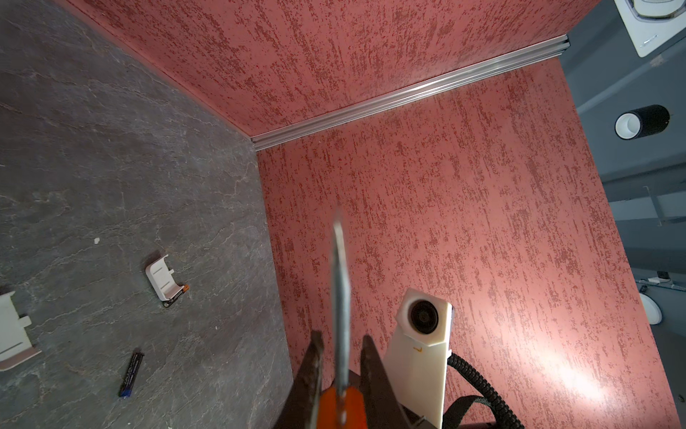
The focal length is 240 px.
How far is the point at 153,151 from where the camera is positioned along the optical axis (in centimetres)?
38.9

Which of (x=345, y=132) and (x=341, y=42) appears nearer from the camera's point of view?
(x=341, y=42)

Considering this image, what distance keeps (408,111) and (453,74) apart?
15.6cm

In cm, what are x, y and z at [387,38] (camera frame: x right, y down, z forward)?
(10.2, -35.0, 51.8)

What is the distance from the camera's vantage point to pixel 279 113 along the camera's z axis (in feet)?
2.296

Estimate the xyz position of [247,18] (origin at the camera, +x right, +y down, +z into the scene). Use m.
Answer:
(-0.155, -0.303, 0.402)

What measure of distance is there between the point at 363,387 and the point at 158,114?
51.4 cm

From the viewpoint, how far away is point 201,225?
45.8 centimetres

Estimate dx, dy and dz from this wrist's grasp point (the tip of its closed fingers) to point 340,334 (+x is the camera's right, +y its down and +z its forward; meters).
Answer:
(0.001, -0.009, -0.005)

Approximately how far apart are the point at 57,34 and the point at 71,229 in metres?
0.227

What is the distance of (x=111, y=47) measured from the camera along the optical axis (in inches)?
14.04

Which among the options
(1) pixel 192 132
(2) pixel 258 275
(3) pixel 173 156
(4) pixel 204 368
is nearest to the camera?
(4) pixel 204 368

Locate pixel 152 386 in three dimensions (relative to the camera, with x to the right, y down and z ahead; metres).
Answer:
(-0.242, 0.210, 0.310)

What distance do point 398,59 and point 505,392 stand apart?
868 millimetres

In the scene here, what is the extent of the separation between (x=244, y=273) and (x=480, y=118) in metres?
0.762

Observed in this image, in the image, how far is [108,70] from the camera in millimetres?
346

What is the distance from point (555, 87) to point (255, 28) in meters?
0.805

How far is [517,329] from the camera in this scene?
66.0 centimetres

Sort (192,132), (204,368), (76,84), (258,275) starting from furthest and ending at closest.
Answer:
1. (258,275)
2. (192,132)
3. (204,368)
4. (76,84)

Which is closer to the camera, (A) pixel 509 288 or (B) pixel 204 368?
(B) pixel 204 368

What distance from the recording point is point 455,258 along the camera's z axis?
27.47 inches

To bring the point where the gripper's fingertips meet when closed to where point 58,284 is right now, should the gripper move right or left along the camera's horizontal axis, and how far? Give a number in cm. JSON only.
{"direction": "left", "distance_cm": 28.5}

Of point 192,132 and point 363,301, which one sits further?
point 363,301

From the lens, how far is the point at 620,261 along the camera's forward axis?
24.83 inches

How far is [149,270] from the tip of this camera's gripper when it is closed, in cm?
35.1

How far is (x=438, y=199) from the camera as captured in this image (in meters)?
0.716

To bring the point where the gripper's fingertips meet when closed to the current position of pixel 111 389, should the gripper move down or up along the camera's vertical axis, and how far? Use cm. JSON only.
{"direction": "down", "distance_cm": 13.2}
